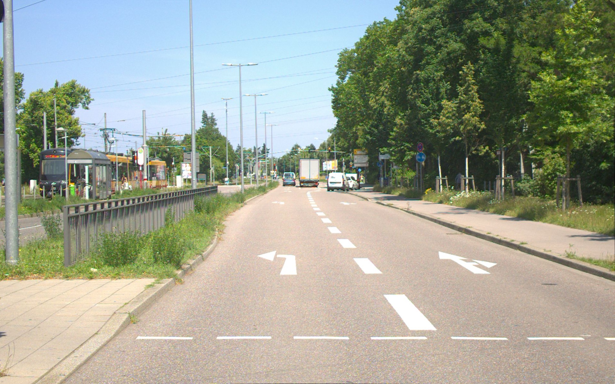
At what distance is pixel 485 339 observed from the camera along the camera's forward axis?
10.0m

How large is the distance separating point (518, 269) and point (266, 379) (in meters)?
10.1

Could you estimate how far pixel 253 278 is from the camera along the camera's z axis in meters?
15.8

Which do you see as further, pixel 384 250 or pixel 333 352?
pixel 384 250

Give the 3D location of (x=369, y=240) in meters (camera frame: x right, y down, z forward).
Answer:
(1.46, 1.20, 25.04)

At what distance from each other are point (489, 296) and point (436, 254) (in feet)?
23.2

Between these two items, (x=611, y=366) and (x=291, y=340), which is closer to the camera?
(x=611, y=366)

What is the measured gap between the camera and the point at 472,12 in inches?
2457

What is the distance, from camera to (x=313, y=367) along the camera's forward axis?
8455 mm

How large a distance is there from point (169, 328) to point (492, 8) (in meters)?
50.7

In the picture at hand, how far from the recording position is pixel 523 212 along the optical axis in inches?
1377

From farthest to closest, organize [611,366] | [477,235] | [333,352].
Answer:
[477,235], [333,352], [611,366]

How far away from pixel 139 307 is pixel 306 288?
133 inches

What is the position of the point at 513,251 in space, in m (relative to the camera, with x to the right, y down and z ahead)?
(4.05, 1.23, 21.38)

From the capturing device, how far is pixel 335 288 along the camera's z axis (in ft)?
47.3

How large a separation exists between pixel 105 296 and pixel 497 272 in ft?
22.1

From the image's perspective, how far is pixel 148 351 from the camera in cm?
931

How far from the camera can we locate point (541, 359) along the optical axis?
906 centimetres

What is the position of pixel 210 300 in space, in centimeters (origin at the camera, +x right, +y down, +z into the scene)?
(-113, 133, 1309)

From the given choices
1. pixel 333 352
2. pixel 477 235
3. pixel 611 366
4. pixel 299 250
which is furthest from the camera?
pixel 477 235

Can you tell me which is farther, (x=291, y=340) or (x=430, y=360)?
(x=291, y=340)

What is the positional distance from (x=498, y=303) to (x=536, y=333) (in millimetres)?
2298

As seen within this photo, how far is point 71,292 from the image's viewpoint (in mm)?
12885
